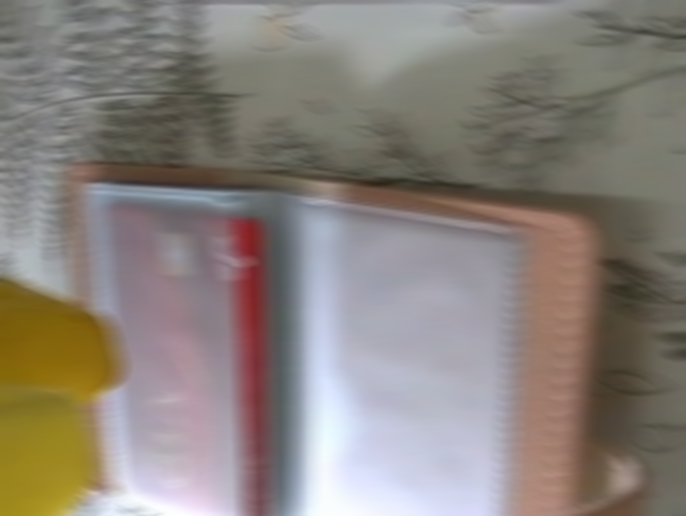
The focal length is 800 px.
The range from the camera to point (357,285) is 172 mm.
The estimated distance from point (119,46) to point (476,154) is 108 mm.
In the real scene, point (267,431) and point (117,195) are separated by 72 mm, point to point.
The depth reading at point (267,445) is 193 mm.
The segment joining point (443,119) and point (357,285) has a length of 39 mm.
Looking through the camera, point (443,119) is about 168 mm away.
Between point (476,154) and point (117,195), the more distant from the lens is point (117,195).
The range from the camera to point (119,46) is 217 mm.
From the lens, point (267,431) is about 192 mm away.
